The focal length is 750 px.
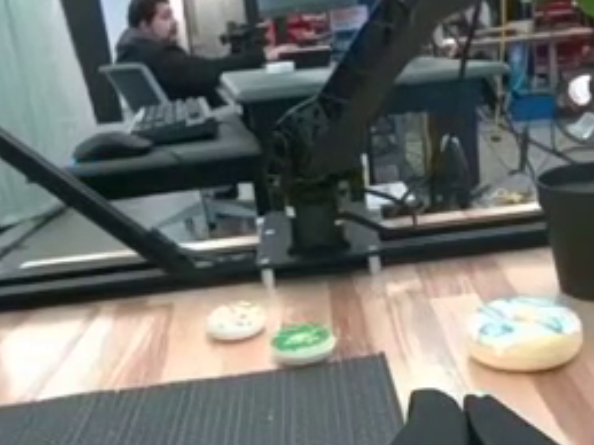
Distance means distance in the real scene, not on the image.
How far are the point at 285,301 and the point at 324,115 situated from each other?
17.2 centimetres

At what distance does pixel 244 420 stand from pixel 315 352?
0.10 metres

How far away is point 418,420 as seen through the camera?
9.3 cm

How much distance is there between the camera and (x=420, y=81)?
1.29 m

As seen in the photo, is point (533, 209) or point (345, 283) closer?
point (345, 283)

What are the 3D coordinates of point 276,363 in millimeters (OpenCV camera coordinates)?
(-14, 108, 565)

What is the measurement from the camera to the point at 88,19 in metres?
3.75

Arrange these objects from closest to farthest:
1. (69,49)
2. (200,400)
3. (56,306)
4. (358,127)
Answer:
(200,400) < (358,127) < (56,306) < (69,49)

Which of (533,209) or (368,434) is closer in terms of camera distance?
(368,434)

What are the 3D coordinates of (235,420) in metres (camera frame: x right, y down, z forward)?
(-0.039, 0.129, 0.482)

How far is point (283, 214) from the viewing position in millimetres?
877

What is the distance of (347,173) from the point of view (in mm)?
752

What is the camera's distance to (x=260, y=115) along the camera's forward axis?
48.63 inches

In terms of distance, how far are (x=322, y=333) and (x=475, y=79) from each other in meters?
0.90

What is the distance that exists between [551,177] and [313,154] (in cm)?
21.9

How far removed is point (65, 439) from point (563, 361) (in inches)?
13.16

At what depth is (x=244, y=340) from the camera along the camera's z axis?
613 millimetres

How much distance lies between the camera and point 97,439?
0.48 meters

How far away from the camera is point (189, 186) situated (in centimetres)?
116.1

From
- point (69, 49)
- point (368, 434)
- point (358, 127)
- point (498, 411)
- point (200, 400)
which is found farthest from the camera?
point (69, 49)

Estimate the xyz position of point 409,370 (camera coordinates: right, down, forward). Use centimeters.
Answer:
(8.0, 10.5, 51.7)

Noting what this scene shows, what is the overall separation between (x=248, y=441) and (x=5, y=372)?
0.26m

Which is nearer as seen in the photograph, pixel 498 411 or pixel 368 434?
pixel 498 411
